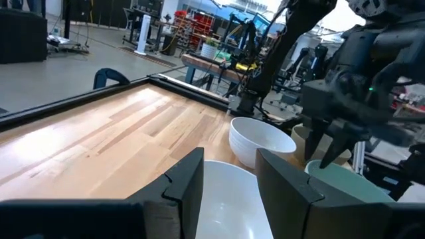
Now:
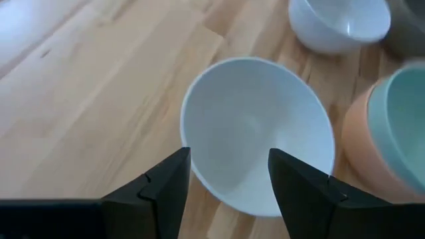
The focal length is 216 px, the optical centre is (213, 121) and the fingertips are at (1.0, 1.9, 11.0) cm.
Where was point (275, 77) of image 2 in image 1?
[232, 175]
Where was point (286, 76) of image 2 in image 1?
[240, 173]
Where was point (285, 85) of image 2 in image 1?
[239, 180]
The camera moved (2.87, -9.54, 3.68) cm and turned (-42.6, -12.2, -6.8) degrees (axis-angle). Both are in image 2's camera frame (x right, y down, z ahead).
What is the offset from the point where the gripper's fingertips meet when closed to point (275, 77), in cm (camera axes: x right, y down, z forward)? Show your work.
Match in image 1: (232, 175)
Lens distortion: small
Corrected for the turn = (232, 175) rotated by (42.6, 12.2, 6.8) degrees = (290, 7)
Shift in y = 7 - 77 = -70 px
Pixels from centre = 7 - 121 = -114 px
Depth = (focal length × move down - pixels from centre × move ahead) / shift = (216 × (-9.54) - (-114) × 3.68) / (-70) = (-2060.64 - (-419.52)) / (-70) = -1641.12 / (-70) = 23.4 cm
Right of the camera = (x - centre x) × depth / focal length = (275 - 213) × 23.4 / 216 = 6.7 cm
Down from the camera = (y - centre y) × depth / focal length = (77 - 121) × 23.4 / 216 = -4.8 cm
From the fingertips = (right, down, depth) - fingertips = (6.7, -4.8, 23.4) - (1.0, 1.9, 11.0) = (5.7, -6.7, 12.4) cm
Is that point where the fingertips would close? no
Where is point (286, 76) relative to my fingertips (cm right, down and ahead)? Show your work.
Match in image 1: (240, 173)
Lens distortion: small
Corrected for the turn = (240, 173) rotated by (42.6, 12.2, 6.8) degrees = (300, 6)
Shift in y = 6 - 76 = -70 px
Pixels from centre = 6 - 121 = -115 px
Depth = (focal length × move down - pixels from centre × move ahead) / shift = (216 × (-9.54) - (-115) × 3.68) / (-70) = (-2060.64 - (-423.2)) / (-70) = -1637.44 / (-70) = 23.4 cm
Right of the camera = (x - centre x) × depth / focal length = (286 - 213) × 23.4 / 216 = 7.9 cm
Down from the camera = (y - centre y) × depth / focal length = (76 - 121) × 23.4 / 216 = -4.9 cm
From the fingertips = (right, down, depth) - fingertips = (7.9, -4.9, 23.4) - (1.0, 1.9, 11.0) = (6.9, -6.8, 12.4) cm
Is that point where the fingertips would close? no
